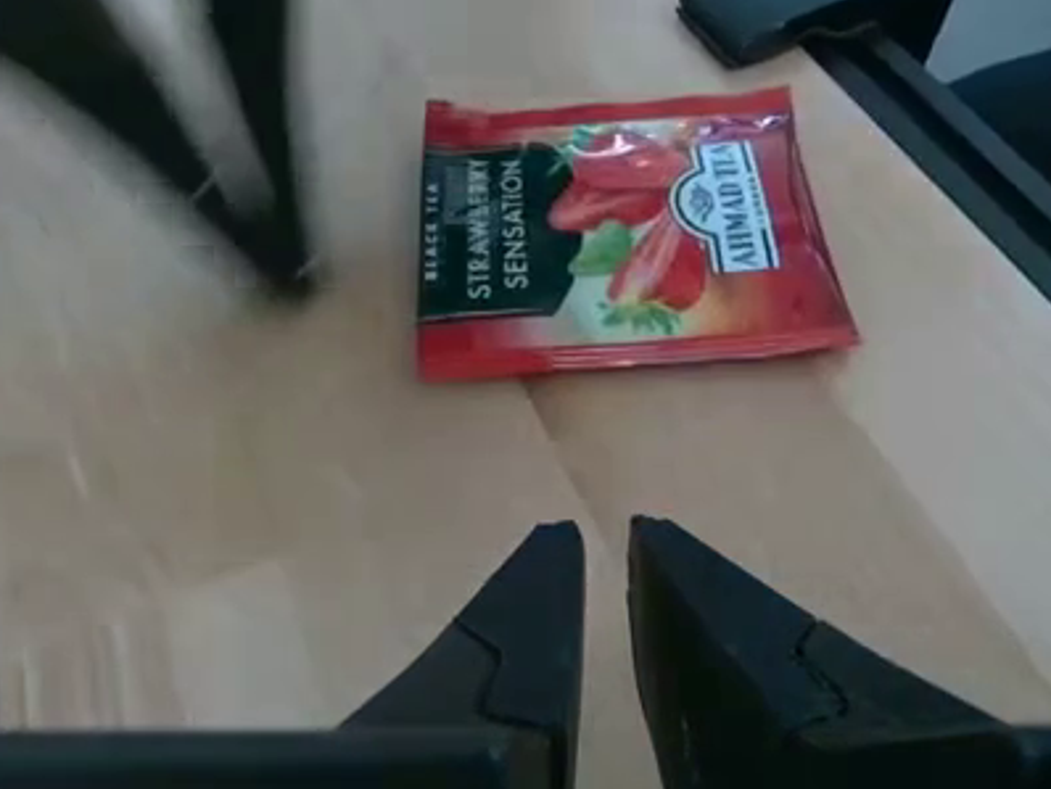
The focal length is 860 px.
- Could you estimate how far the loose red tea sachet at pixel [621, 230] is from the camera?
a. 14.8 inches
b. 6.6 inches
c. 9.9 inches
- b.
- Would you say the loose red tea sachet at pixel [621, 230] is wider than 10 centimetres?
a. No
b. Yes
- a.
